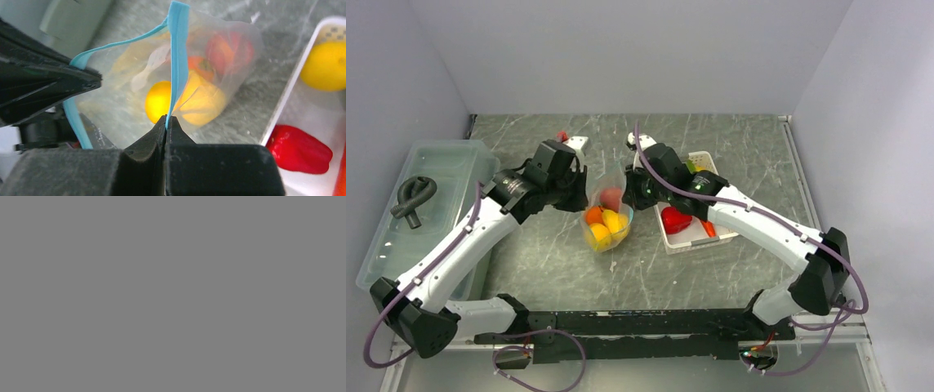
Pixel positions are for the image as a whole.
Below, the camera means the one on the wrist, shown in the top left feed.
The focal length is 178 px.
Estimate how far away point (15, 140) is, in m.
0.335
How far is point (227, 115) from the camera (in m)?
0.358
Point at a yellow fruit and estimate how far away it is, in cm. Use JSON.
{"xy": [324, 66], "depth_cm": 24.8}
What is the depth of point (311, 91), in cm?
30.9
